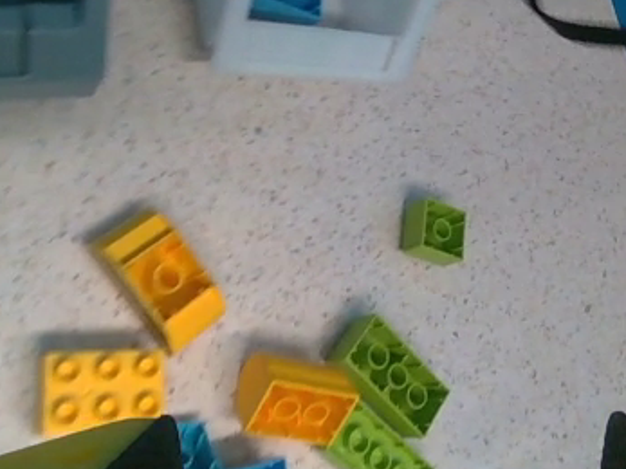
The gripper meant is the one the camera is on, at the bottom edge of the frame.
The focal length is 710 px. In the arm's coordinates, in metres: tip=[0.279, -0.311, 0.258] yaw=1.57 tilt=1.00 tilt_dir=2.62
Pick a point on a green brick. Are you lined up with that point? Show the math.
Green brick: pixel (390, 376)
Where the gripper would land if lowered vertically: (15, 448)
Offset right in the image ≈ 0.176 m
Offset up in the image ≈ 0.039 m
Image right, in the arm's axes = (cos(yaw), sin(yaw)) = (cos(1.57), sin(1.57)) = (0.001, 1.000)
Image up, in the arm's axes = (-sin(yaw), cos(yaw)) = (-1.000, 0.001)
Move = offset right · image right + offset up · image up = 0.176 · (0.001, 1.000) + 0.039 · (-1.000, 0.001) = (-0.039, 0.176) m
Target = tip + move = (0.279, -0.311) + (-0.039, 0.176) = (0.240, -0.135) m
Distance to move = √((-0.039)² + 0.176²) = 0.180 m
Lined up (within 0.02 m)? 0.180 ≥ 0.02, so no
